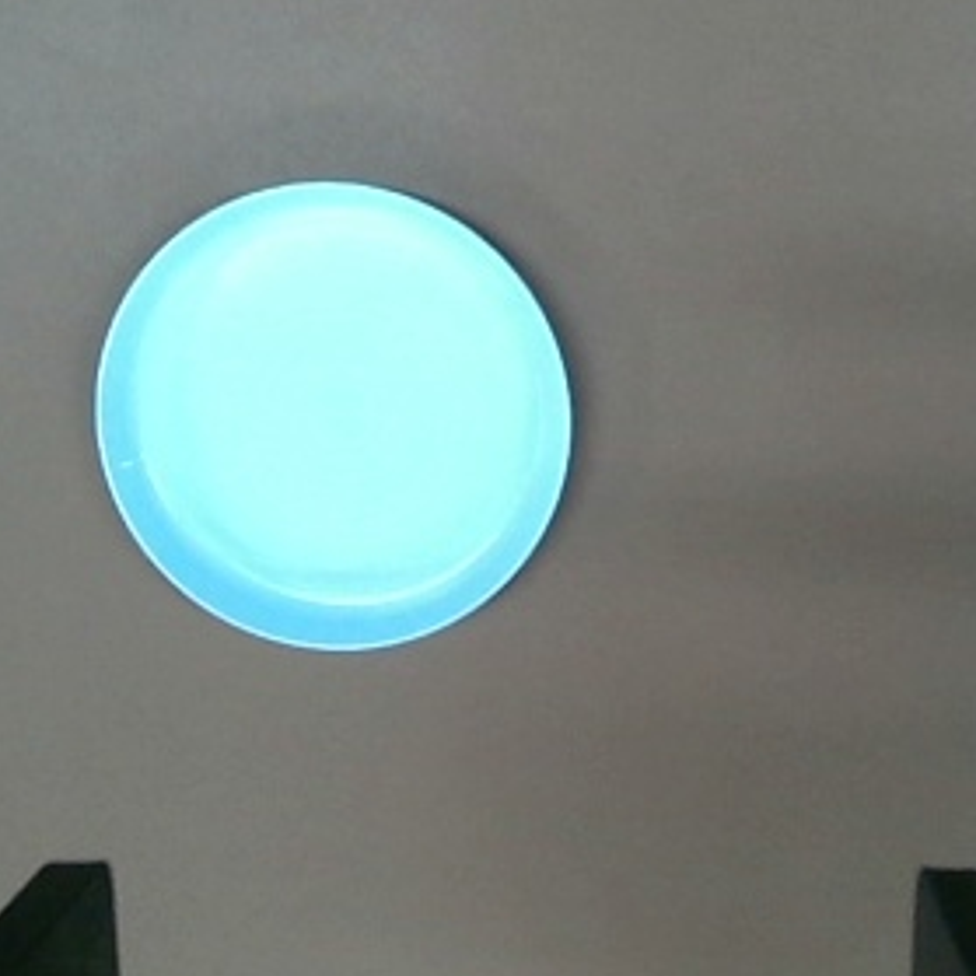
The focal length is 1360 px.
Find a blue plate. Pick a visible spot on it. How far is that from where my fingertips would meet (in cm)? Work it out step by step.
Where the fingertips would meet: pixel (513, 943), depth ≈ 16.4 cm
Blue plate: pixel (334, 414), depth ≈ 54.3 cm
Forward = object depth − fingertip depth = 54.3 − 16.4 = 37.9 cm
Right of the fingertips ≈ -9.5 cm
Down from the fingertips ≈ -6.9 cm
Straight-line distance = √(forward² + right² + down²) = √(37.9² + (-9.5)² + (-6.9)²) = 39.7 cm
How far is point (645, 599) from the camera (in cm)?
56.3
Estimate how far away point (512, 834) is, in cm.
58.4
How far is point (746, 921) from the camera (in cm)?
59.2
